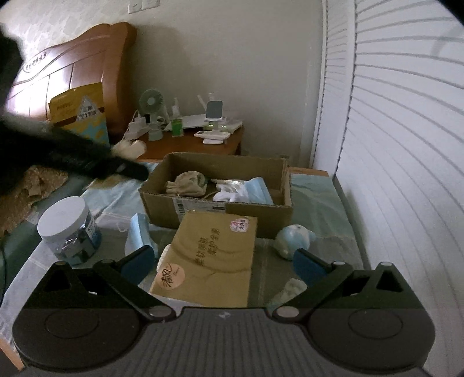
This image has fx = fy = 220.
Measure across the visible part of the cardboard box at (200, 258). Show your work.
True size ≈ 9.1 cm
Opposite edges: (166, 254), (251, 264)
Size in pixels = sqrt((251 - 166)^2 + (264 - 254)^2) = 86 px
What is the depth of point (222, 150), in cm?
71.8
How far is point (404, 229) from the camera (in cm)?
19.8
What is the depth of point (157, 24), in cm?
71.0
